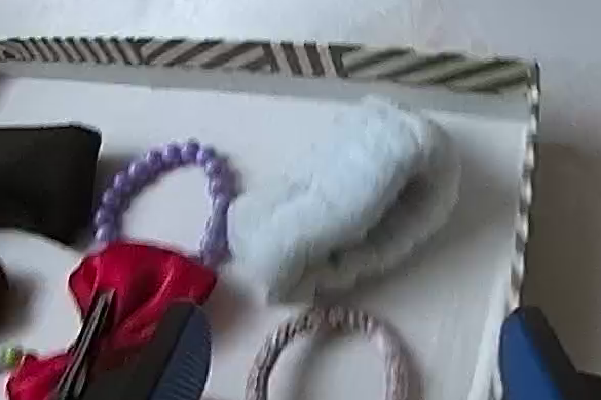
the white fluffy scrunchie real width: 50 millimetres.
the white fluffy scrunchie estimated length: 80 millimetres.
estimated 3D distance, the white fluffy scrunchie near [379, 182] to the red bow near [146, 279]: 98 millimetres.
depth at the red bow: 228 millimetres.
